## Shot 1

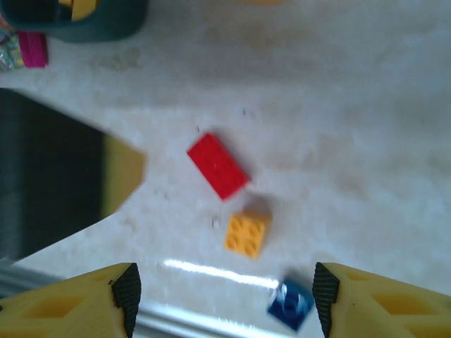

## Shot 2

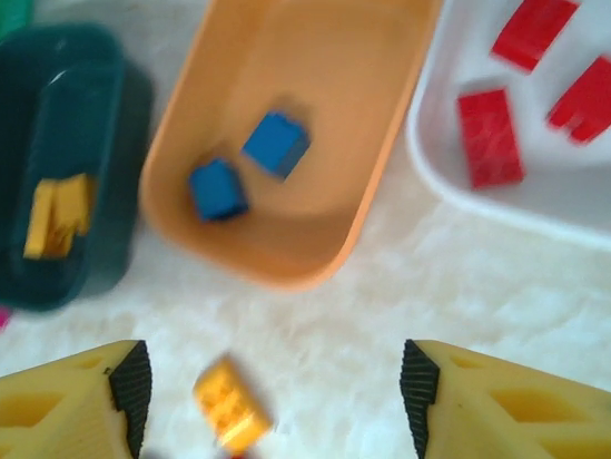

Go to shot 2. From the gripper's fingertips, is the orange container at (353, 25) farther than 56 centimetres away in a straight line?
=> No
